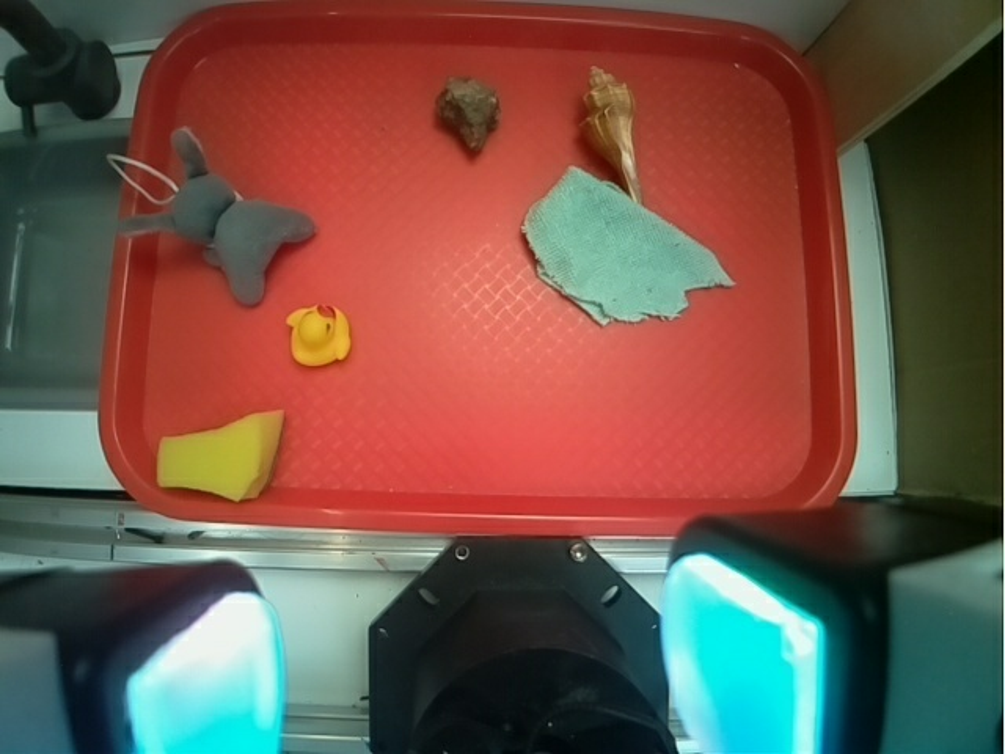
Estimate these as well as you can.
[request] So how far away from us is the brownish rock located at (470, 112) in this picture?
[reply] 0.269 m
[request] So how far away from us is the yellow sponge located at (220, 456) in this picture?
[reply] 0.250 m
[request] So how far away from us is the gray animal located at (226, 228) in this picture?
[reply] 0.255 m
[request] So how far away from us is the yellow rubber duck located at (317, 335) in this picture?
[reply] 0.262 m
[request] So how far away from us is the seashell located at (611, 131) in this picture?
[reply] 0.278 m
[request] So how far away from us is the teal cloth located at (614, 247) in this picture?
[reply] 0.283 m
